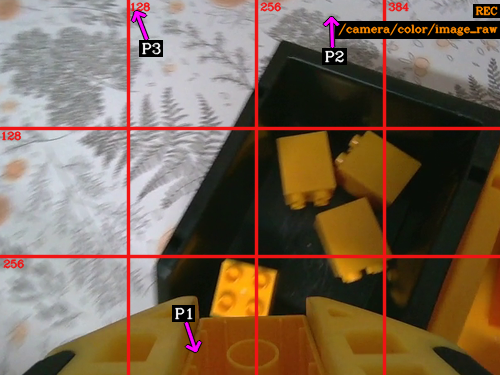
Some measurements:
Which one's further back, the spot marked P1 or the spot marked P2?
spot marked P2
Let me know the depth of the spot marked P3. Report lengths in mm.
306
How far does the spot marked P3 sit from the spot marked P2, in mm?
182
